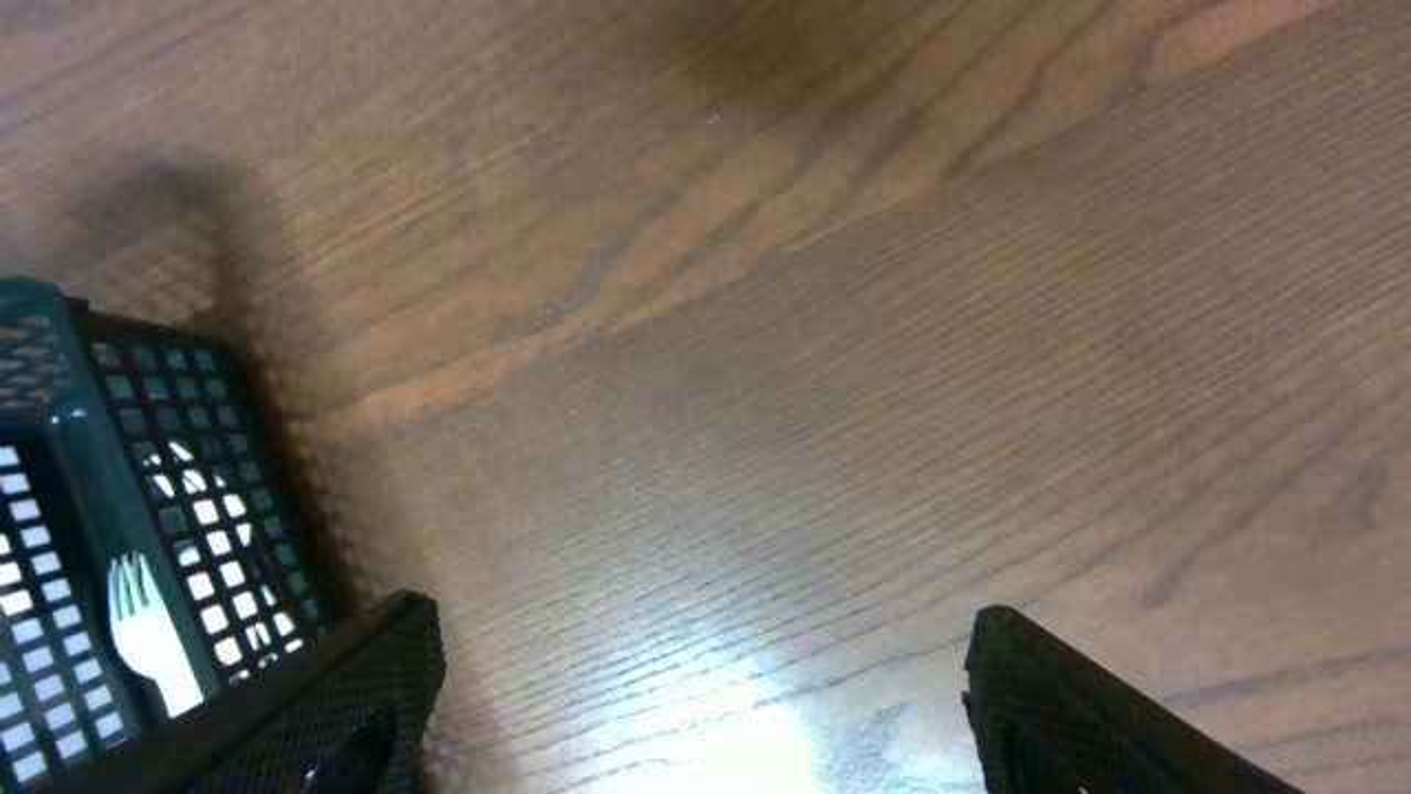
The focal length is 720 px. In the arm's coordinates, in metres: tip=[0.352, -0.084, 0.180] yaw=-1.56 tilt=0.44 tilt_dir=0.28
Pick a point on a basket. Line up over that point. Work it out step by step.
Basket: at (144, 473)
Going straight down, the gripper lands at: (760, 477)
Gap right in the image ≈ -0.199 m
Gap up in the image ≈ 0.006 m
Image right, in the arm's axes = (cos(yaw), sin(yaw)) = (cos(-1.56), sin(-1.56)) = (0.011, -1.000)
Image up, in the arm's axes = (-sin(yaw), cos(yaw)) = (1.000, 0.011)
Move = gap right * image right + gap up * image up = -0.199 * (0.011, -1.000) + 0.006 * (1.000, 0.011) = (0.004, 0.199) m
Goal = tip + move = (0.352, -0.084) + (0.004, 0.199) = (0.356, 0.115) m
Distance to move = sqrt(0.004^2 + 0.199^2) = 0.199 m
Lined up already (within 0.02 m)? 0.199 >= 0.02, so no
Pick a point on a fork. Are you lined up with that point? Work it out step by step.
Fork: at (139, 620)
Going straight down, the gripper lands at: (760, 477)
Gap right in the image ≈ -0.264 m
Gap up in the image ≈ -0.066 m
Image right, in the arm's axes = (cos(yaw), sin(yaw)) = (cos(-1.56), sin(-1.56)) = (0.011, -1.000)
Image up, in the arm's axes = (-sin(yaw), cos(yaw)) = (1.000, 0.011)
Move = gap right * image right + gap up * image up = -0.264 * (0.011, -1.000) + (-0.066) * (1.000, 0.011) = (-0.069, 0.263) m
Goal = tip + move = (0.352, -0.084) + (-0.069, 0.263) = (0.283, 0.179) m
Distance to move = sqrt((-0.069)^2 + 0.263^2) = 0.272 m
Lined up (within 0.02 m)? 0.272 >= 0.02, so no
